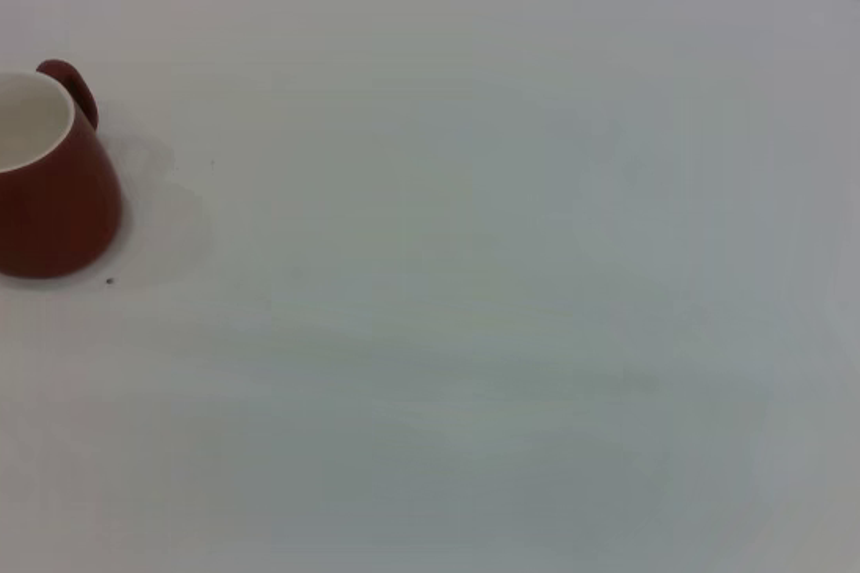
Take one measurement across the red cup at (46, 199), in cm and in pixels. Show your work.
Real size ≈ 12.3 cm
Edges: (46, 62), (46, 277)
Size in the image = 277 - 62 = 215 px
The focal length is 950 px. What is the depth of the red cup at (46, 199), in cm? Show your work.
Distance = focal length × real size / size in the image = 950 × 12.3 / 215 = 54.3 cm
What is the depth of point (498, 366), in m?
0.544
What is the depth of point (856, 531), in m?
0.501
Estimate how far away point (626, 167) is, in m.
0.622
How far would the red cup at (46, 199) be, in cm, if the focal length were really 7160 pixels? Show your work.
Distance = focal length × real size / size in the image = 7160 × 12.3 / 215 = 409.6 cm
